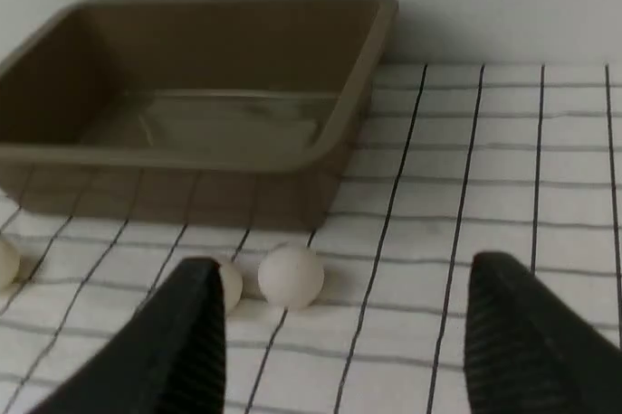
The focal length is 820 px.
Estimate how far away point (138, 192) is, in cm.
56.4
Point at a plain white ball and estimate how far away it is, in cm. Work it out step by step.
Position in the image: (291, 275)
Endpoints: (257, 277), (324, 277)
Span in the image = 324 - 257 = 67 px
Physical span ≈ 4.1 cm
Depth = focal length * physical span / span in the image = 820 * 4.1 / 67 = 50.2 cm
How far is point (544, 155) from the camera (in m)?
0.581
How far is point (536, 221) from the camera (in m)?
0.529
